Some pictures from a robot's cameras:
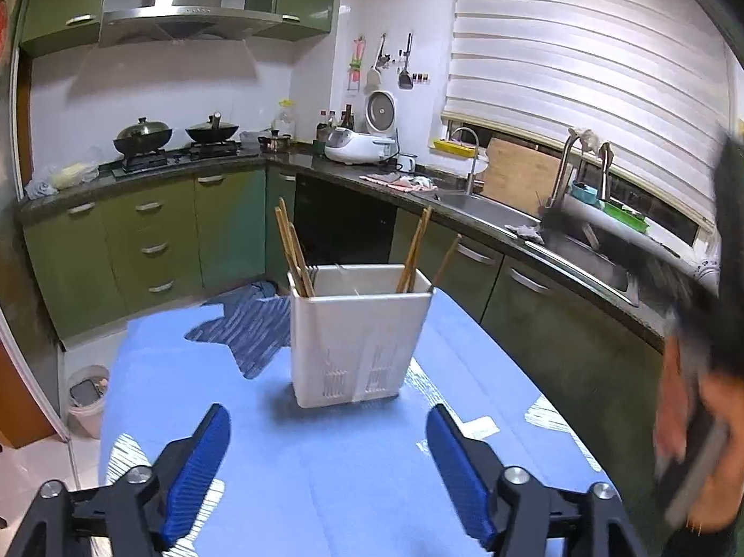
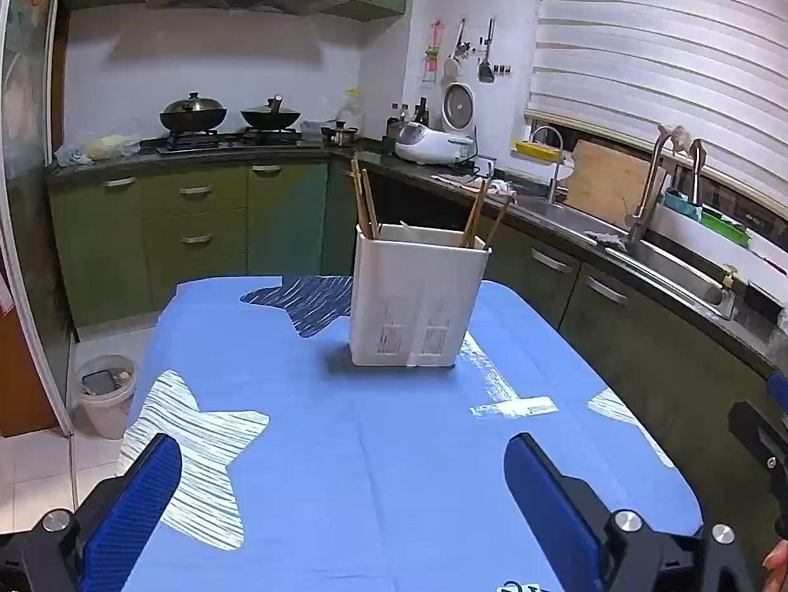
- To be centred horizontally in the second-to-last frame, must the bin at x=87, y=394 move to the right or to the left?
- Right.
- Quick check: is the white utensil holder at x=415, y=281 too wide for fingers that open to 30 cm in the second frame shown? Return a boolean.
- False
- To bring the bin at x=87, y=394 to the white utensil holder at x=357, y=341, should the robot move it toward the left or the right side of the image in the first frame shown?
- Right.
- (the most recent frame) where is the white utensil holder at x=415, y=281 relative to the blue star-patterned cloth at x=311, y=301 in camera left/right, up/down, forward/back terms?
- 12.4 cm to the right, 0.8 cm up, 19.0 cm back.
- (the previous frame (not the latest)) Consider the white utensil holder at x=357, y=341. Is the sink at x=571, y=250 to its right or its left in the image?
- Right.
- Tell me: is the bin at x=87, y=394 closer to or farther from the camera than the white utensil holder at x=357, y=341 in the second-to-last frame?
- Farther.
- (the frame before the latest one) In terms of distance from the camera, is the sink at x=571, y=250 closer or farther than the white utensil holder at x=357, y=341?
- Farther.
